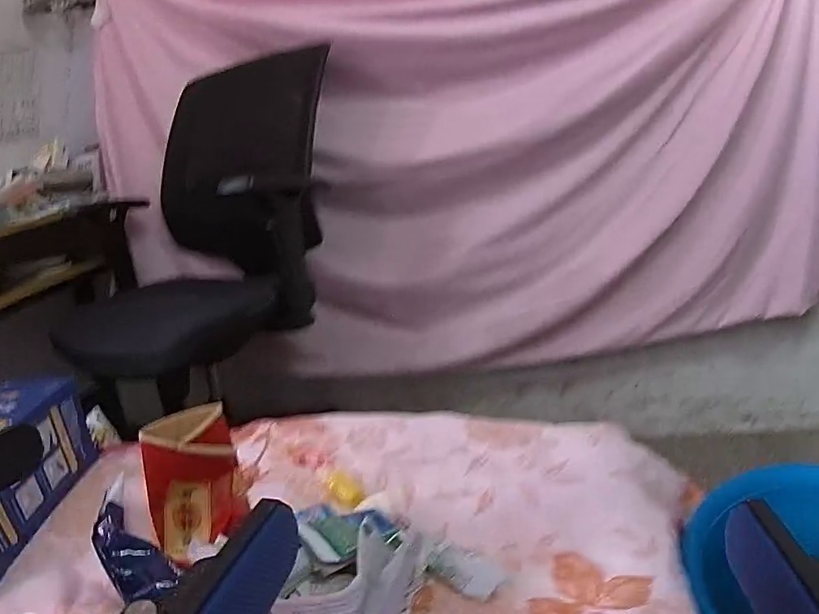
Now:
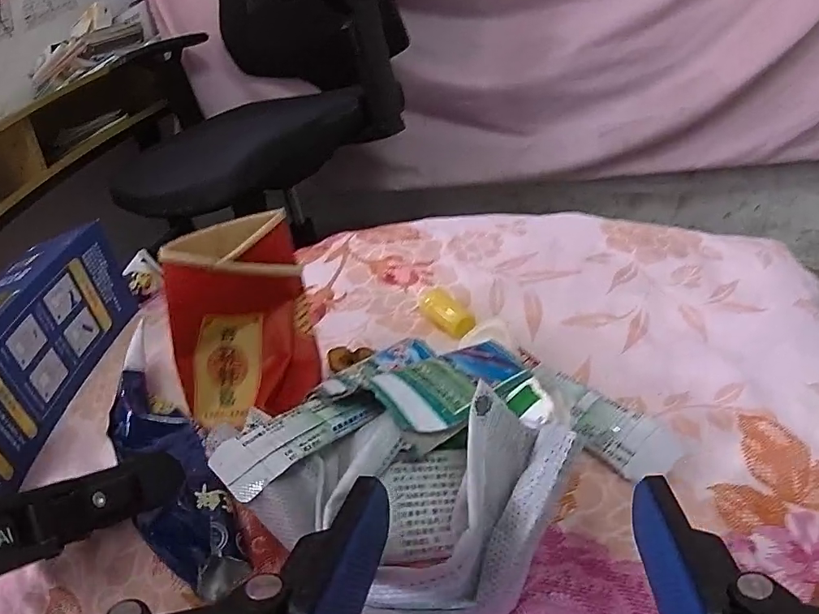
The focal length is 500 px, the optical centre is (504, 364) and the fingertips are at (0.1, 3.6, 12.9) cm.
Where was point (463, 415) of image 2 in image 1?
[353, 550]
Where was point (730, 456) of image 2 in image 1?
[542, 580]
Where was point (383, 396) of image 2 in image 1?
[301, 537]
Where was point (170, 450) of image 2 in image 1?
[147, 571]
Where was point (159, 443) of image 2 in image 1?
[137, 563]
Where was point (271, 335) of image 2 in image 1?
[216, 496]
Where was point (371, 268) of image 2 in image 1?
[288, 452]
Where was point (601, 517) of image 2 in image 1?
out of view
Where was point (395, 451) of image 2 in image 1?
[307, 571]
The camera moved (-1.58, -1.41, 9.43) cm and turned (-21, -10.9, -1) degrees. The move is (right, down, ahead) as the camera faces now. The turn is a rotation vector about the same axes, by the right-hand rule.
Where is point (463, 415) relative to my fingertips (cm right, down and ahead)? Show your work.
In image 1: (353, 550)
Lens distortion: too large to triangulate
Estimated depth ≈ 15.3 cm
Right of the camera = (x - centre x) · depth / focal length = (463 - 504) · 15.3 / 500 = -1.3 cm
Down from the camera = (y - centre y) · depth / focal length = (415 - 364) · 15.3 / 500 = 1.6 cm
Offset = (right, down, depth) - fingertips = (-1.3, 1.6, 15.3) - (0.1, 3.6, 12.9) = (-1.4, -2.0, 2.4) cm
Between the fingers? no
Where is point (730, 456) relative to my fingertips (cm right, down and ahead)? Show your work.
In image 1: (542, 580)
Lens distortion: too large to triangulate
Estimated depth ≈ 17.2 cm
Right of the camera ≈ 8.5 cm
Down from the camera ≈ 3.5 cm
Offset = (right, down, depth) - fingertips = (8.5, 3.5, 17.2) - (0.1, 3.6, 12.9) = (8.4, -0.1, 4.3) cm
Between the fingers? no
